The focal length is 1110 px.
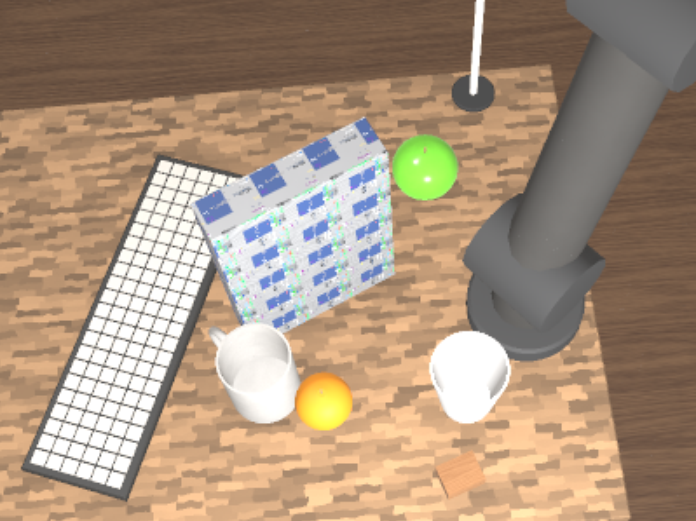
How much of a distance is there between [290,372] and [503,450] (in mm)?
266

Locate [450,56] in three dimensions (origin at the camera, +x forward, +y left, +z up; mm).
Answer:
(2594, -243, 481)

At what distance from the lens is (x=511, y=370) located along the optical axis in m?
1.32

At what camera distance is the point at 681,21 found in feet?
2.85

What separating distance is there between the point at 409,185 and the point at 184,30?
145.2cm

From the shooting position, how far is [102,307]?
1371 millimetres

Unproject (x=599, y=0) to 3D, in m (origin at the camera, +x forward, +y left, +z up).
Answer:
(0.907, -0.208, 0.215)

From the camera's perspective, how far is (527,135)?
1.46 m

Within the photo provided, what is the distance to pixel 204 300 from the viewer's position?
4.532ft

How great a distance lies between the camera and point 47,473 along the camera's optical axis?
1292 millimetres

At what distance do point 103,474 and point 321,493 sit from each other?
25.0 cm

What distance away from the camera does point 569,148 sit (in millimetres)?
1040

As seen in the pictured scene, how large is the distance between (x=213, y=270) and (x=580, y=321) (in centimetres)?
45.4

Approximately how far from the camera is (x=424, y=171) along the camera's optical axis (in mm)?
1362

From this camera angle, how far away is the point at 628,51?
0.92 meters

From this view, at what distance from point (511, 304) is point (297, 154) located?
296mm

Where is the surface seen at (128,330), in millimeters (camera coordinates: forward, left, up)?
(1356, 266, -84)
